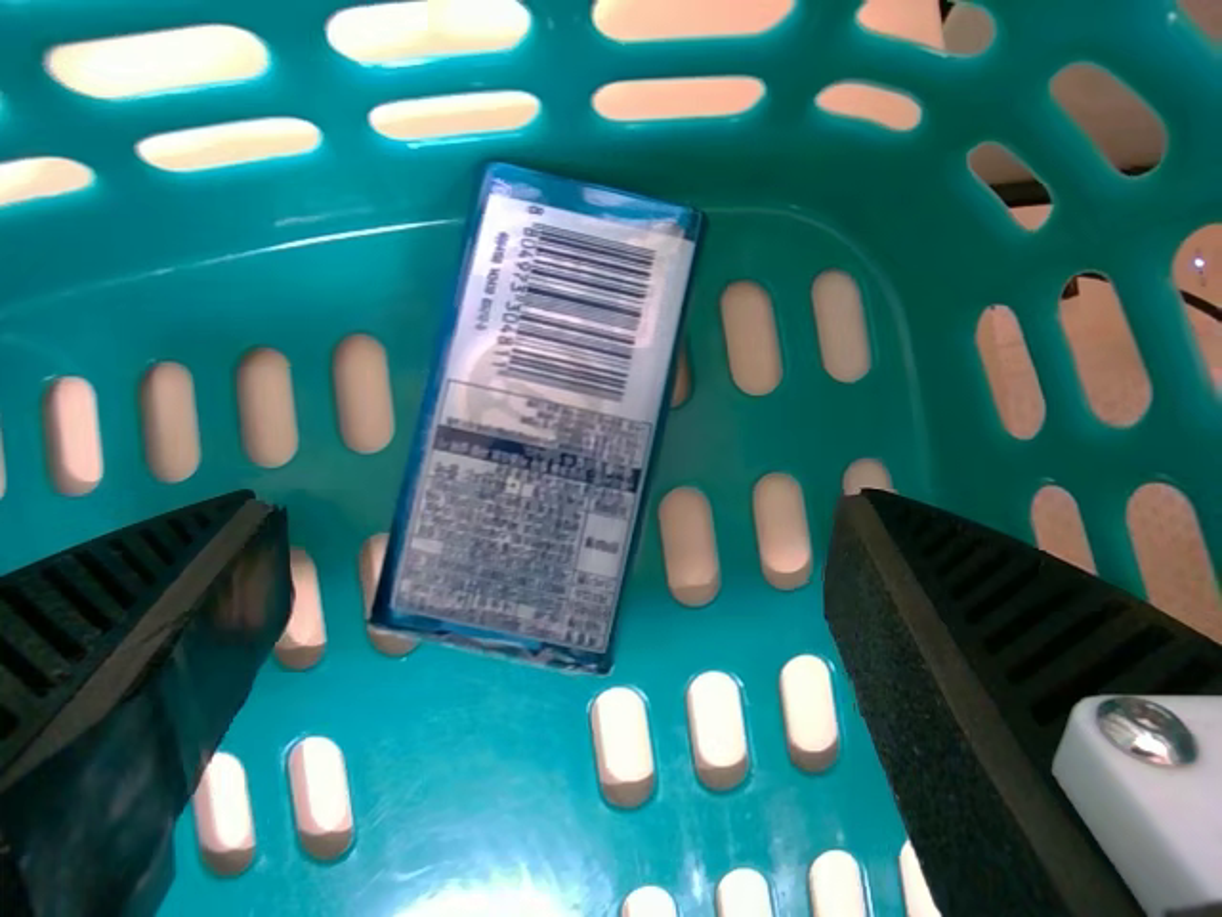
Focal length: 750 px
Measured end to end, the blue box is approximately 7.6 cm.
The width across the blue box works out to 3.7 cm.
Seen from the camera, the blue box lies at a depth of 11.8 cm.
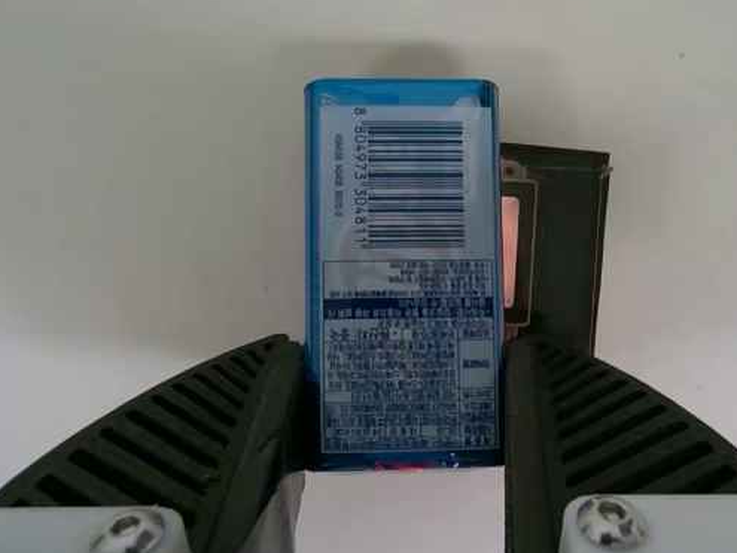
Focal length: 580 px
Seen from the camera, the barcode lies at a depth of 11.5 cm.
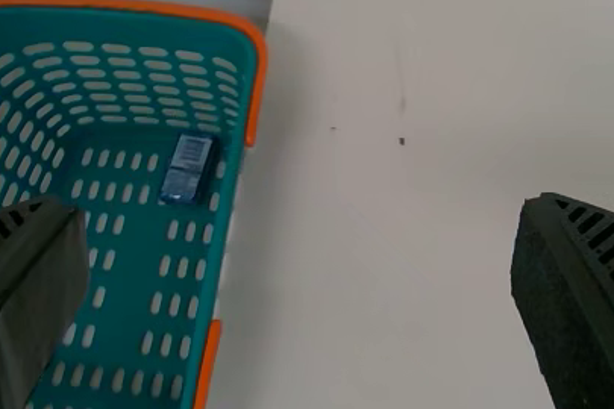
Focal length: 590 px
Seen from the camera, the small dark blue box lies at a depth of 60.1 cm.
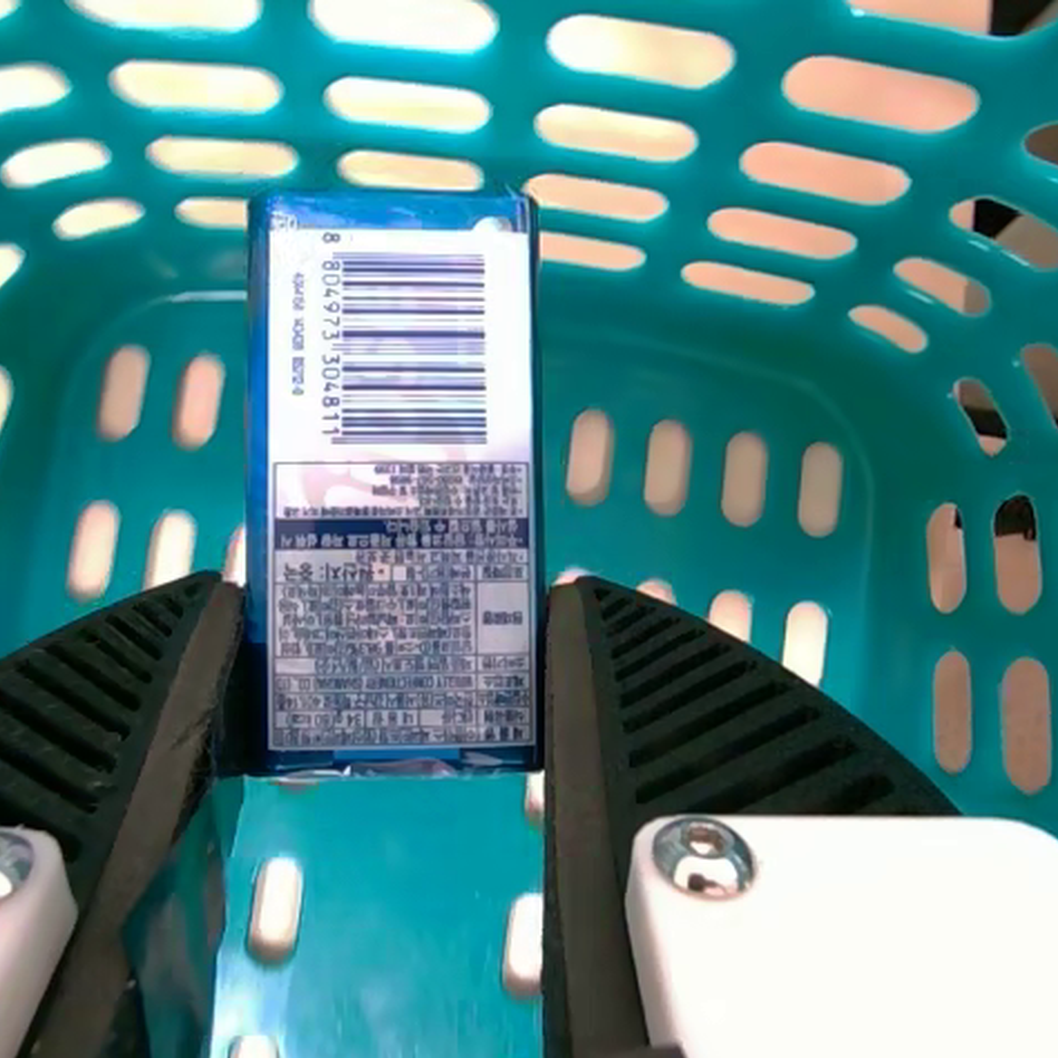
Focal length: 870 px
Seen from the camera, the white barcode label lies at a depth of 11.7 cm.
